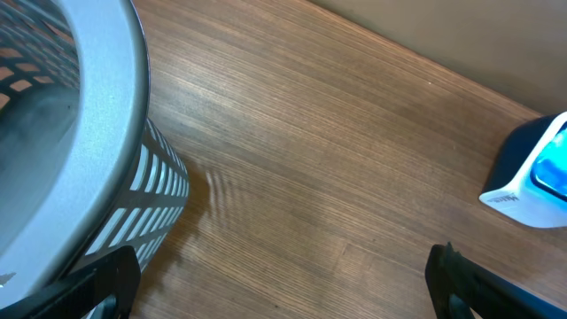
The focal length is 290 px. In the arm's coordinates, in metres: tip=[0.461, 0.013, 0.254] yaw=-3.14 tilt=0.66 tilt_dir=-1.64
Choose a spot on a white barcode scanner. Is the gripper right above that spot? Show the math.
White barcode scanner: at (524, 191)
Where the gripper would land: (269, 231)
Gap right in the image ≈ 0.285 m
Gap up in the image ≈ 0.048 m
Image right, in the arm's axes = (cos(yaw), sin(yaw)) = (cos(-3.14), sin(-3.14)) = (-1.000, -0.002)
Image up, in the arm's axes = (-sin(yaw), cos(yaw)) = (0.002, -1.000)
Move = gap right × image right + gap up × image up = 0.285 × (-1.000, -0.002) + 0.048 × (0.002, -1.000) = (-0.285, -0.049) m
Target = tip + move = (0.461, 0.013) + (-0.285, -0.049) = (0.176, -0.036) m
Length of the move = √((-0.285)² + (-0.049)²) = 0.289 m
Lined up (within 0.02 m)? 0.289 ≥ 0.02, so no
